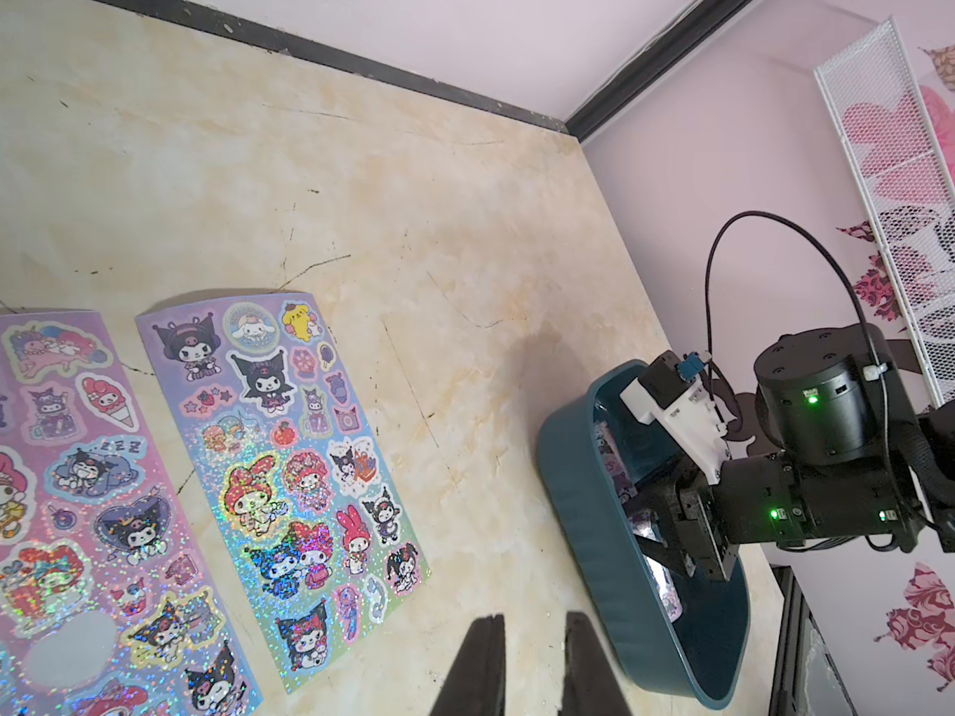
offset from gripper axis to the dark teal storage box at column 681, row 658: 10.7 cm to the right, 21.7 cm down
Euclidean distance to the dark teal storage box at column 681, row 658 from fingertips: 28.1 cm
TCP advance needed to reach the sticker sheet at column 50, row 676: 3.3 cm
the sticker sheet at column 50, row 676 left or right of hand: left
